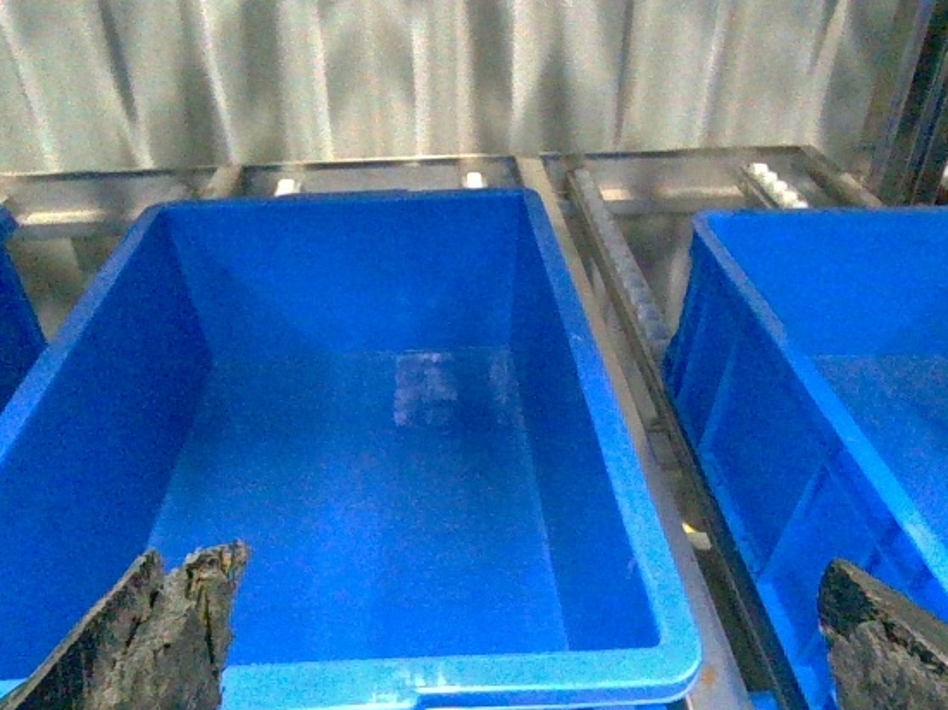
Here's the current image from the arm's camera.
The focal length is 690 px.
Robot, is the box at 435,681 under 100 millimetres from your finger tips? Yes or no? No.
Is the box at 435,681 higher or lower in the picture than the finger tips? Lower.
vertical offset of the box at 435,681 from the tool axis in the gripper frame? Down by 151 millimetres.
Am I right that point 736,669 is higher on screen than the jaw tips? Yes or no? No.
